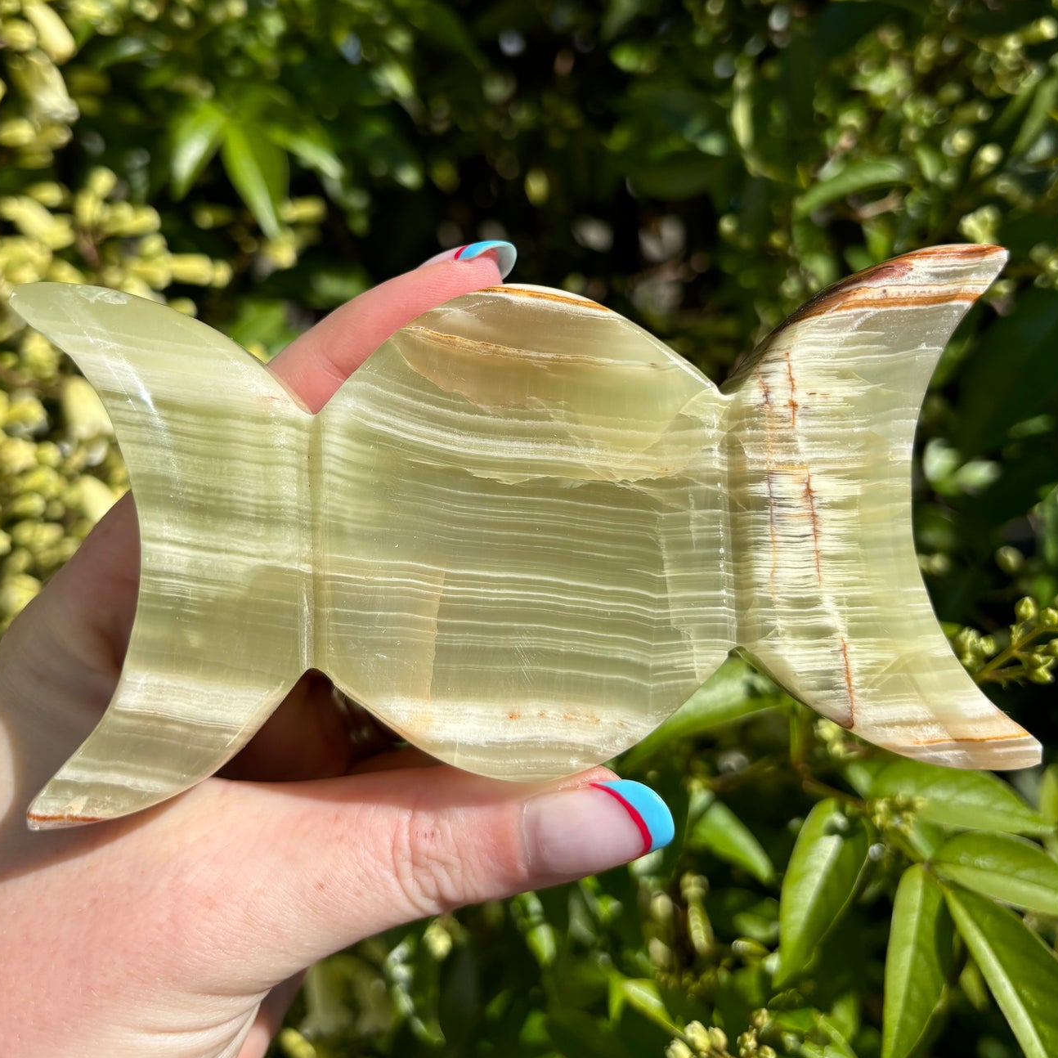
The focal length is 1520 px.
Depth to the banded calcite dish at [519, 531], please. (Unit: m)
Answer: 0.239 metres
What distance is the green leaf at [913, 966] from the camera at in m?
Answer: 0.259 metres
